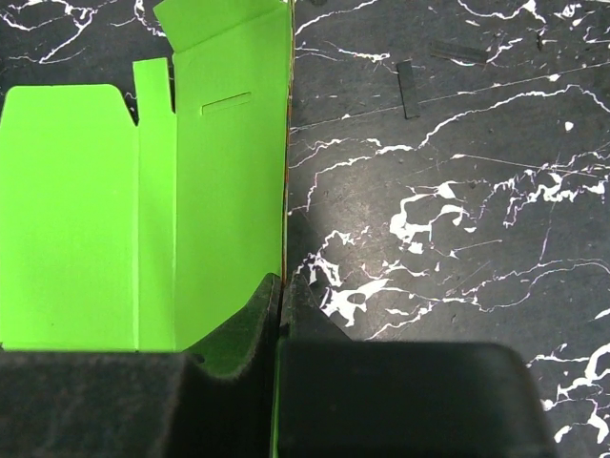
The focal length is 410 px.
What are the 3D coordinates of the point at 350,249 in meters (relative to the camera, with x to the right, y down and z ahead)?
(0.024, 0.011, 0.221)

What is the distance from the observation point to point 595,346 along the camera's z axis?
220 millimetres

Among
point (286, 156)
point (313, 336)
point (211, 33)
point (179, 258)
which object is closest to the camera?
point (313, 336)

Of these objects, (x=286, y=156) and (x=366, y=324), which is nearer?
(x=286, y=156)

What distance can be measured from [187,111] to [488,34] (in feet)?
0.528

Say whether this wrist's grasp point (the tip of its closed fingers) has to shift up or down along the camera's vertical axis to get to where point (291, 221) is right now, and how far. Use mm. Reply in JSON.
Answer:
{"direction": "up", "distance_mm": 23}

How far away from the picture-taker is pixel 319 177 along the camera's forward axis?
0.220 metres

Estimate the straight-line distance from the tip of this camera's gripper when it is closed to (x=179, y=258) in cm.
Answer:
7.7

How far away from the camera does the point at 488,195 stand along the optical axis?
0.219m

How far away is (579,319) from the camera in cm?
22.0

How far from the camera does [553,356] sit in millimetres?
221

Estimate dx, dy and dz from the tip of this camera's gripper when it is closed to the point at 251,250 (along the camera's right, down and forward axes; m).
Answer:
(-0.014, -0.011, 0.016)

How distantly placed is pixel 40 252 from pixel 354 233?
16.9cm

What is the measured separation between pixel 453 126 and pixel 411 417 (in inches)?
8.37

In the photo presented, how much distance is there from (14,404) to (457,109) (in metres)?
0.227

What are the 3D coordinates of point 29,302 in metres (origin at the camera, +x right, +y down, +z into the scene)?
(-0.149, 0.040, 0.221)

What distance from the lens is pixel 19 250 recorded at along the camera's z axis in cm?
22.1

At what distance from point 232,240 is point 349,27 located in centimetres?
13.2

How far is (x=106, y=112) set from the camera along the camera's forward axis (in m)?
0.220

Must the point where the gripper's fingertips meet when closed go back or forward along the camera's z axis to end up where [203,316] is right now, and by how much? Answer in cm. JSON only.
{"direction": "forward", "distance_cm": 4.1}

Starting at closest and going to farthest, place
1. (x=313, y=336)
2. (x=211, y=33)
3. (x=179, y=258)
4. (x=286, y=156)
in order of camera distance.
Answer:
1. (x=313, y=336)
2. (x=286, y=156)
3. (x=211, y=33)
4. (x=179, y=258)

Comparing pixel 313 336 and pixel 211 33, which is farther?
pixel 211 33

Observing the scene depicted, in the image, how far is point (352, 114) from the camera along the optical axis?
219mm

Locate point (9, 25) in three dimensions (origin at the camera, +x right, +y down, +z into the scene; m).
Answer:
(-0.159, -0.110, 0.221)

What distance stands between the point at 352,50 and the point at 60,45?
15.6cm

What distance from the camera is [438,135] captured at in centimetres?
21.9
